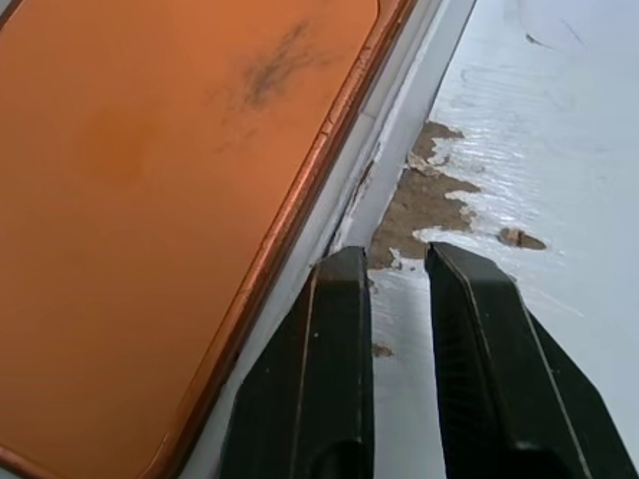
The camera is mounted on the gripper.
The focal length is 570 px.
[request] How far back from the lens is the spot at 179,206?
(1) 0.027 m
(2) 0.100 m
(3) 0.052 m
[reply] (2)
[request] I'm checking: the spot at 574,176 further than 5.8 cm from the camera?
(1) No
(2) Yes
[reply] (2)
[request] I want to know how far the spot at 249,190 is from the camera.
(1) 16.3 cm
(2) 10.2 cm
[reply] (2)
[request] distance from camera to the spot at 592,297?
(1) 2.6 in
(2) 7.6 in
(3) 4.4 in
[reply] (3)
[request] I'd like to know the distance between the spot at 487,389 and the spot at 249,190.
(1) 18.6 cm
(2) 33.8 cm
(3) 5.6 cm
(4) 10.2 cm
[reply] (3)
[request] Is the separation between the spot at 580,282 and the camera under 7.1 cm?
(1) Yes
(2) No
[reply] (2)
